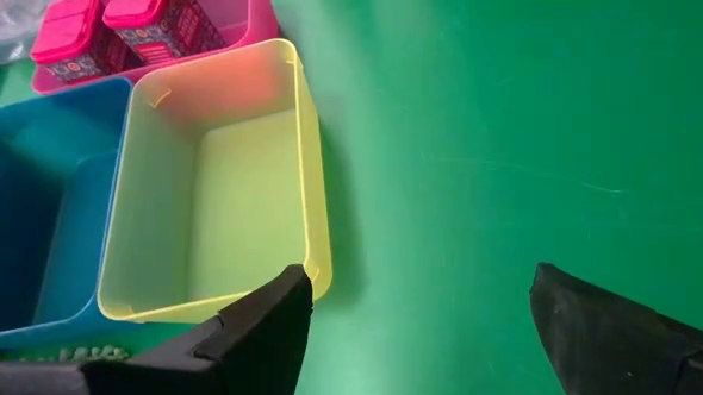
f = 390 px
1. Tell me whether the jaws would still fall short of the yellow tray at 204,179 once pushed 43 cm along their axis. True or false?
false
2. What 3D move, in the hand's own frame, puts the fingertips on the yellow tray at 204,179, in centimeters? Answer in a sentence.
It's 17.1 cm to the left, 2.7 cm down and 23.5 cm forward in the gripper's frame.
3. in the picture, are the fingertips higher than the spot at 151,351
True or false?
True.
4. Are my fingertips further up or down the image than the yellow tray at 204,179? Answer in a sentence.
The fingertips are further down in the image.
